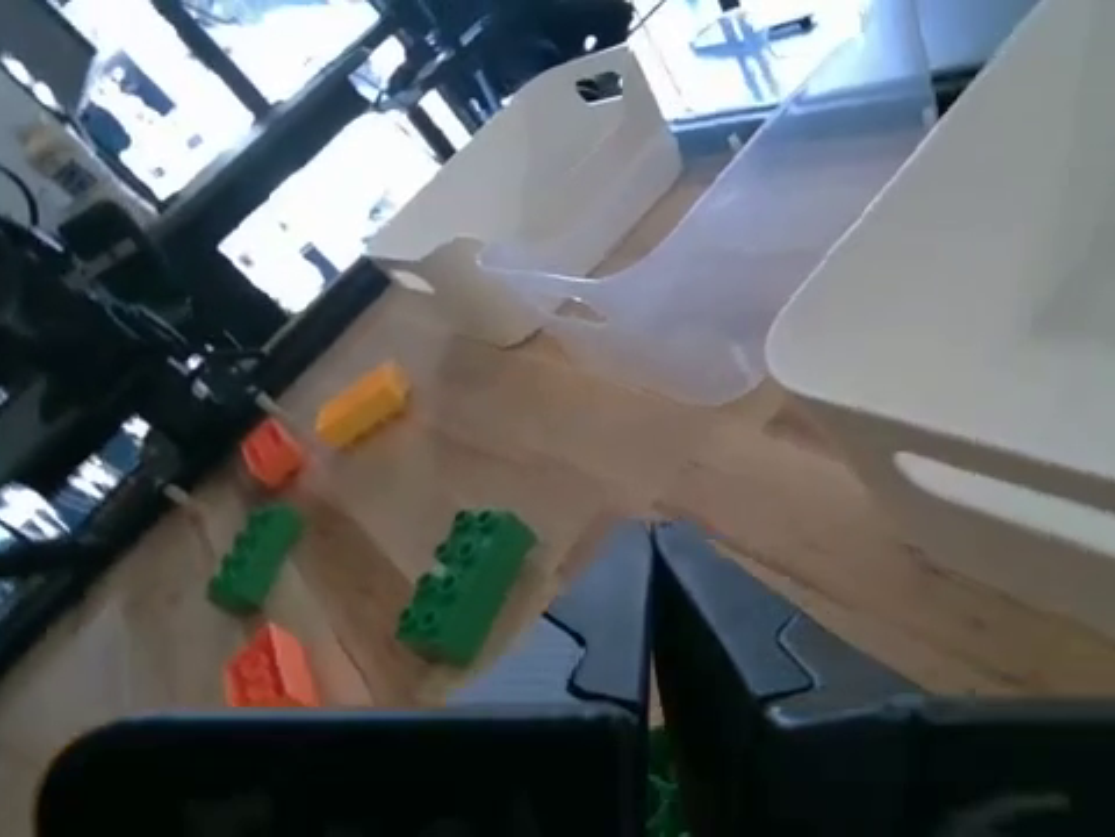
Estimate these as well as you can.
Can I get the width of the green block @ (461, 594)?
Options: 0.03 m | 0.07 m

0.03 m

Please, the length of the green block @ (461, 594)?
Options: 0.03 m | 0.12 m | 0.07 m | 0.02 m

0.07 m

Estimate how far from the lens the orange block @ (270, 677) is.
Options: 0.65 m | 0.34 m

0.34 m

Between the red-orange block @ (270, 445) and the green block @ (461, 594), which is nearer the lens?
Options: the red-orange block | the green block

the green block

